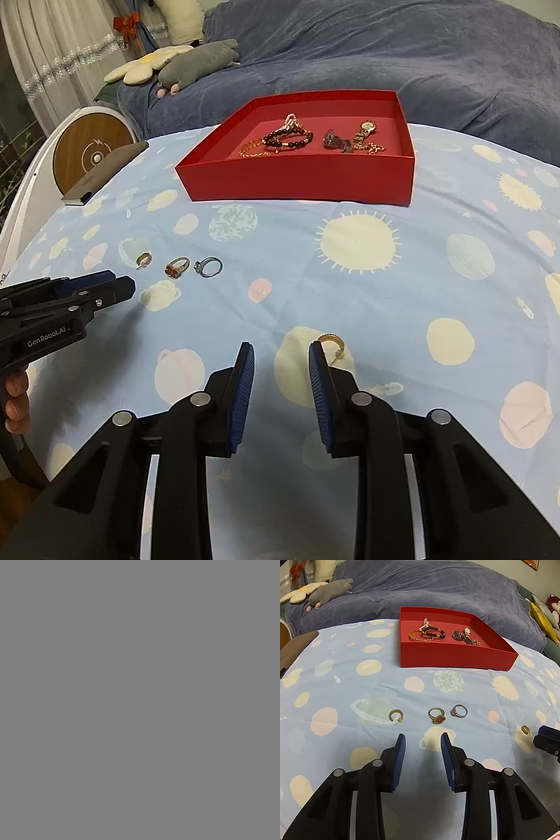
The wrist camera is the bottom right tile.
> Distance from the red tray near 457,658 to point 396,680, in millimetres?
110 mm
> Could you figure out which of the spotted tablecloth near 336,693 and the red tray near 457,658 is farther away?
The red tray
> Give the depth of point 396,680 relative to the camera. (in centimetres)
19.9 cm
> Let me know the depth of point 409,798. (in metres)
0.107 m
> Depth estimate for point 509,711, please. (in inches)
7.3 in
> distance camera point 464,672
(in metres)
0.226 m
